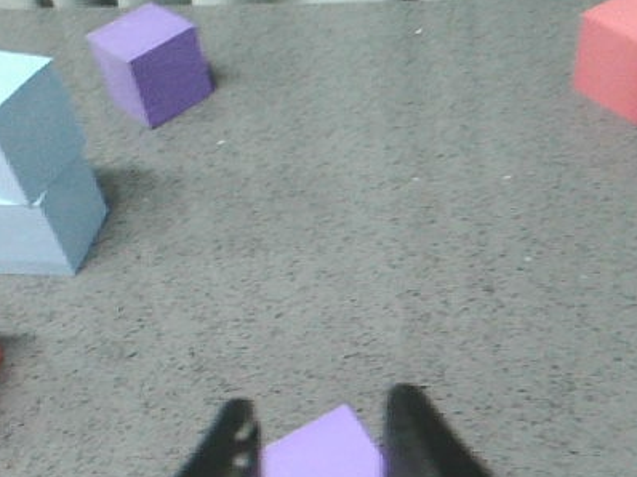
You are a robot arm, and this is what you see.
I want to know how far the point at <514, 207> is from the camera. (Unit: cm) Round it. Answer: I'd say 49 cm.
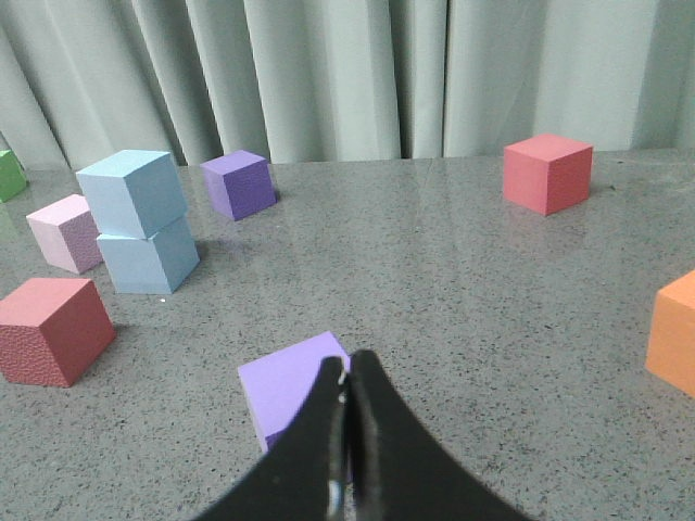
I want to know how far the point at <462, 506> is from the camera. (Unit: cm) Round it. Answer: I'd say 6 cm.
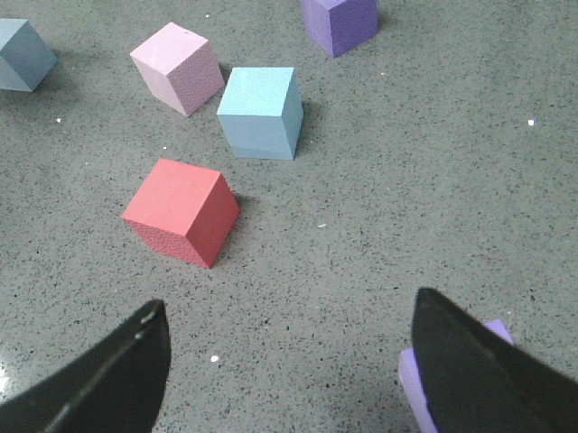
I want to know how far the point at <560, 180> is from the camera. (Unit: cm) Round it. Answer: I'd say 37 cm.
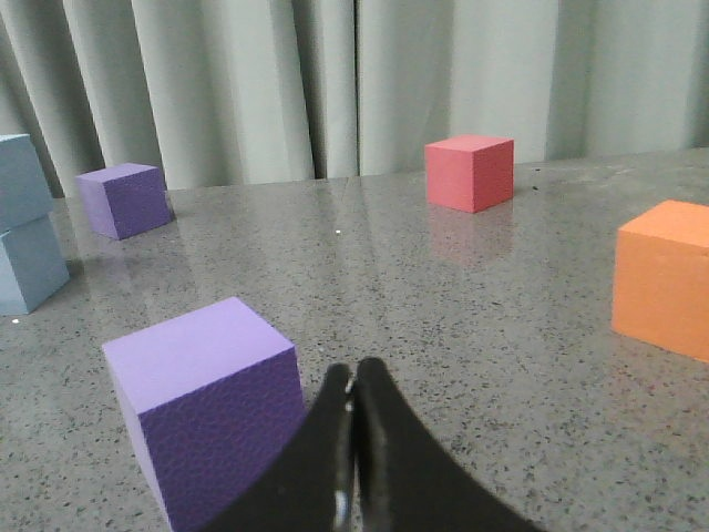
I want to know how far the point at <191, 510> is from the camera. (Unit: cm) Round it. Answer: I'd say 21 cm.
